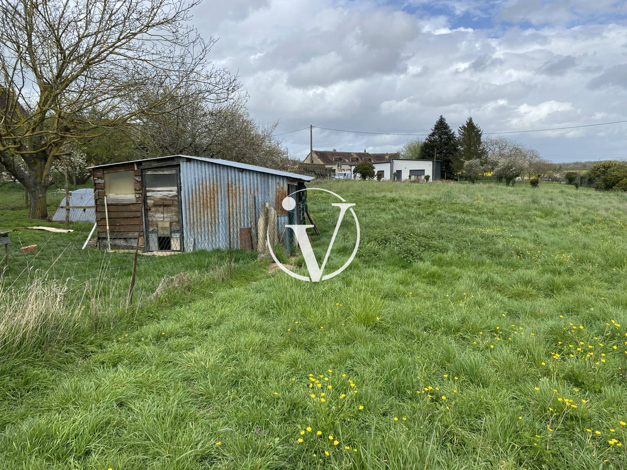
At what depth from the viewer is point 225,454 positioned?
7.41 feet

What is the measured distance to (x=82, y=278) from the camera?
640 centimetres

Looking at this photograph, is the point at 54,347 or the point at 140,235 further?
the point at 140,235

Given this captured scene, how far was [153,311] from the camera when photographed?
4715 millimetres

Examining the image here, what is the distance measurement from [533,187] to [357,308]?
3136cm

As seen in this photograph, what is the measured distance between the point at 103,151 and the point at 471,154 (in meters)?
42.1

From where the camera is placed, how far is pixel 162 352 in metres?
3.60

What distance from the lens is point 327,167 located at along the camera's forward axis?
41.8 metres

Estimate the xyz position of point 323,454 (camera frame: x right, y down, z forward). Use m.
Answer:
(0.07, 1.56, 2.28)

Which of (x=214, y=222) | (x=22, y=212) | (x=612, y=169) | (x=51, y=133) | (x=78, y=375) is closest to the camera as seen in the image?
(x=78, y=375)

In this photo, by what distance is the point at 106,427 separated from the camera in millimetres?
2490

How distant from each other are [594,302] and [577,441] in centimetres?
342

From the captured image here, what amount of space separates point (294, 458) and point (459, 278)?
17.1 ft

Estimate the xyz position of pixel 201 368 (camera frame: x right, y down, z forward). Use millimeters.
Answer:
(-1139, 1355, 3256)

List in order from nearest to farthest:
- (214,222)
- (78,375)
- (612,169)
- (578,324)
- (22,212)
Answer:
(78,375)
(578,324)
(214,222)
(22,212)
(612,169)

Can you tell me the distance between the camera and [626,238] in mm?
9617

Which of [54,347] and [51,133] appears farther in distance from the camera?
[51,133]

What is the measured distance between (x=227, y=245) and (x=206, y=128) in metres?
8.11

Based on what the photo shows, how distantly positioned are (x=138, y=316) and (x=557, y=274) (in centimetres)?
764

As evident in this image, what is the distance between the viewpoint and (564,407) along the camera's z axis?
2.60m

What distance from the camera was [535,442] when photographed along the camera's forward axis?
7.68 ft

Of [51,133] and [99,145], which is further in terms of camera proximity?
[99,145]

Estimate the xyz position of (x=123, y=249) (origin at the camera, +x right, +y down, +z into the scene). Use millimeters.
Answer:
(-6231, 491, 10484)
